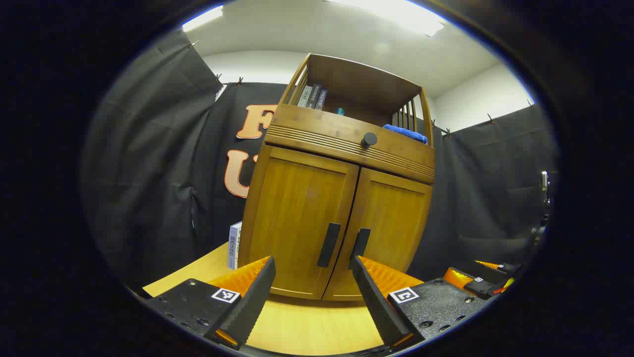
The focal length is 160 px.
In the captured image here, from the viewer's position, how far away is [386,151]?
425 millimetres

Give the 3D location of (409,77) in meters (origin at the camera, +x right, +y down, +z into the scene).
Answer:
(1.138, -1.436, 1.276)

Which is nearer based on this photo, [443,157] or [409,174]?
[409,174]

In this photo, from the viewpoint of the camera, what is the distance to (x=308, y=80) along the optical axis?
27.12 inches

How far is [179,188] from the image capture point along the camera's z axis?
686mm

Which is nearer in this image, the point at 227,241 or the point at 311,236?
the point at 311,236

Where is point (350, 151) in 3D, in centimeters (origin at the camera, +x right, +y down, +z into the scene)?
(9.3, -9.0, 41.5)

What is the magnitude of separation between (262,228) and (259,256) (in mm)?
99

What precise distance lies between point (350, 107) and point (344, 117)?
0.49m

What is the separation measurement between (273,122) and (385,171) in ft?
1.17

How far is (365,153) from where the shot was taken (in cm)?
41.8

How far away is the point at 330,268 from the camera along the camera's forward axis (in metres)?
0.39

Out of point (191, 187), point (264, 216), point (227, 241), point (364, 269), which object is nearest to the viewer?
point (364, 269)

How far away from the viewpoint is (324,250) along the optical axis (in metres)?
0.36

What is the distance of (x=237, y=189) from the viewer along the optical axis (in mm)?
907

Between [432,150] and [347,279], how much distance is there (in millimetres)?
563

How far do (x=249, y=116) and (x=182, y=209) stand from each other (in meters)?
0.82

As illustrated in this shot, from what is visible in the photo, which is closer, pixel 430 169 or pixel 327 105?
pixel 430 169

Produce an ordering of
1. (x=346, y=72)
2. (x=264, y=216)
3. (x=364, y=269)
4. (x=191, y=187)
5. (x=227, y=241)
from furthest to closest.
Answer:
(x=227, y=241) → (x=191, y=187) → (x=346, y=72) → (x=264, y=216) → (x=364, y=269)

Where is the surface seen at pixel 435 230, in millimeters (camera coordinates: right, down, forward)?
(915, 429, 905)

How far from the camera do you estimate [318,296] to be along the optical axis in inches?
15.12

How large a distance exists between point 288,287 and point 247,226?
0.25 metres

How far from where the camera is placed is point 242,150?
90.8cm
